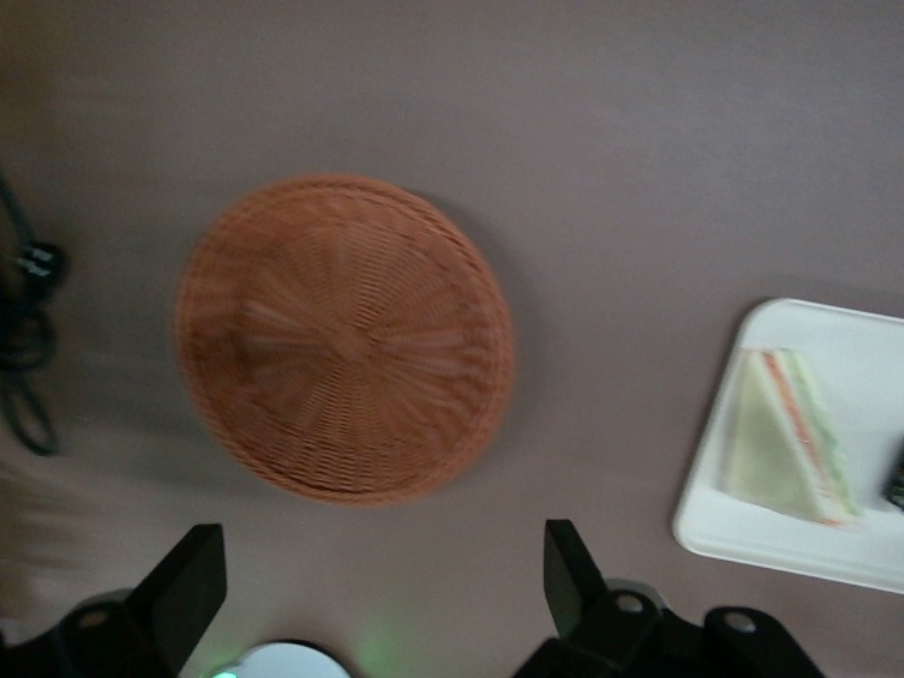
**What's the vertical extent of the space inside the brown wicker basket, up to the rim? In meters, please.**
roughly 0.043 metres

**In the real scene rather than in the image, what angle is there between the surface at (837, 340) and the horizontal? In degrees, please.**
roughly 0°

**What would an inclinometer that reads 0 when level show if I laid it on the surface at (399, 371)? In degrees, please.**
roughly 2°

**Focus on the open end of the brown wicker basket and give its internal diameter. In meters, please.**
roughly 0.273 metres

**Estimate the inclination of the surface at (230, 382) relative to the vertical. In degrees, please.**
roughly 32°

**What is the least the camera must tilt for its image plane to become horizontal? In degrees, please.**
roughly 18°

